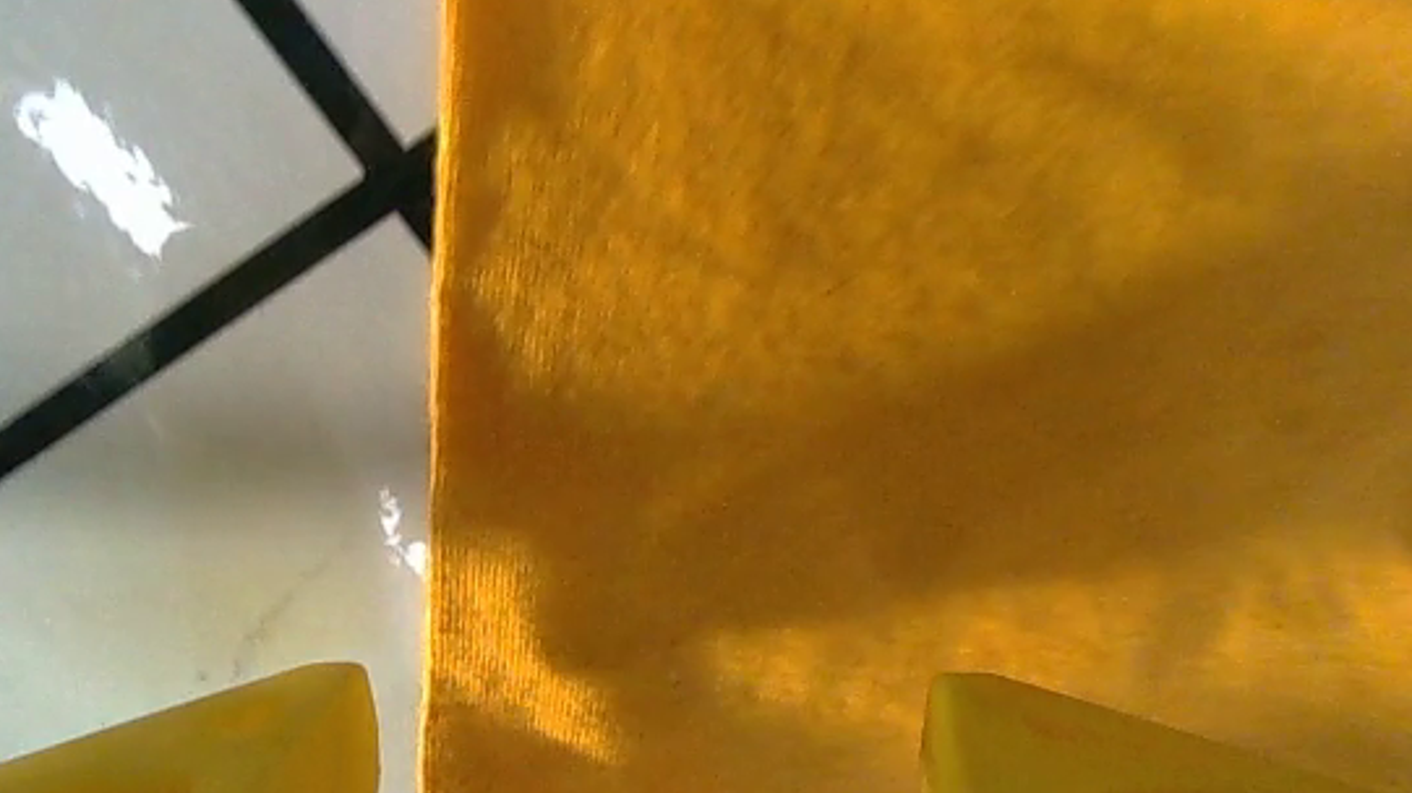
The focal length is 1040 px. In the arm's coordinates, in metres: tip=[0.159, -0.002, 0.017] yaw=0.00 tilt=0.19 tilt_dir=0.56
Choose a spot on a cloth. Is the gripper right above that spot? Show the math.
Cloth: pixel (956, 251)
Going straight down, the gripper lands at: (633, 649)
Error right in the picture ≈ 0.030 m
Error up in the picture ≈ 0.040 m
Picture right, in the arm's axes = (cos(yaw), sin(yaw)) = (cos(0.00), sin(0.00)) = (1.000, 0.000)
Picture up, in the arm's axes = (-sin(yaw), cos(yaw)) = (0.000, 1.000)
Move = error right * picture right + error up * picture up = 0.030 * (1.000, 0.000) + 0.040 * (0.000, 1.000) = (0.030, 0.040) m
New position = tip + move = (0.159, -0.002) + (0.030, 0.040) = (0.189, 0.038) m
Distance to move = sqrt(0.030^2 + 0.040^2) = 0.050 m
Lined up (within 0.02 m)? 0.050 >= 0.02, so no
